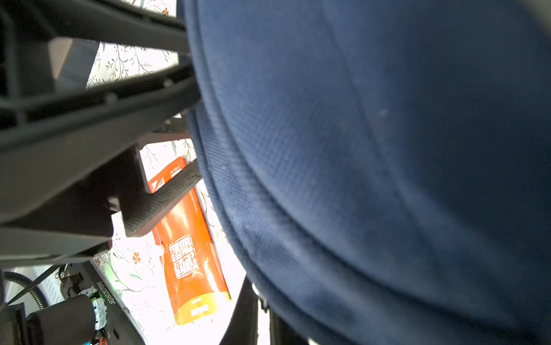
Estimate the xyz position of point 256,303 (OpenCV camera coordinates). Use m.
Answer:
(-0.004, 0.043, 0.067)

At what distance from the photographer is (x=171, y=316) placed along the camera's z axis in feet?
0.731

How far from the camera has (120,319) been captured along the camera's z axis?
25.3 cm

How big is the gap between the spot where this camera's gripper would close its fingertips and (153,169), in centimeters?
23.3

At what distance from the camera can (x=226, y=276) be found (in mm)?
199

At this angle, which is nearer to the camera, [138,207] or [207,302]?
[138,207]

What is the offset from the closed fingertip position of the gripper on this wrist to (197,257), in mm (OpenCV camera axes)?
(-77, 38, 114)

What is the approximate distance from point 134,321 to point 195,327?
0.336 feet

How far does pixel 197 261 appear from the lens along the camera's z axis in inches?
8.21

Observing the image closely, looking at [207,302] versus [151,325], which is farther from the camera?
[151,325]

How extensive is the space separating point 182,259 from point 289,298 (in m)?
0.194

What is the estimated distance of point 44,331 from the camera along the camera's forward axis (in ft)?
0.733

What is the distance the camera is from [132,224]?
0.302ft

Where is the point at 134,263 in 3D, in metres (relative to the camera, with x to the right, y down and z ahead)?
(-0.178, 0.116, 0.258)

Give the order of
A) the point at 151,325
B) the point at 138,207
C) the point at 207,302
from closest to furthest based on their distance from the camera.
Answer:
the point at 138,207
the point at 207,302
the point at 151,325

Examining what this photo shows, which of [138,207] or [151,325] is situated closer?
[138,207]

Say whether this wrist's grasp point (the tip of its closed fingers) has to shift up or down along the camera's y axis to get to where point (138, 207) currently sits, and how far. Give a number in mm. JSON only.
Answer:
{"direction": "up", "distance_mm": 33}

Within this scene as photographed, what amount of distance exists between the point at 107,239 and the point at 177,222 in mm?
146

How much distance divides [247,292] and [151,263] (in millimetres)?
234

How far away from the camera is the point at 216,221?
210mm

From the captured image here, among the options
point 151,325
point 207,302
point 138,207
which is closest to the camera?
point 138,207

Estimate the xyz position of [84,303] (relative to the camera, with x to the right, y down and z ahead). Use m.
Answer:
(-0.247, 0.167, 0.259)

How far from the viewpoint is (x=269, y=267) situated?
0.209ft

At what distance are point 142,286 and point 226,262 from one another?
13.6cm

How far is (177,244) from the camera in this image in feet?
0.727
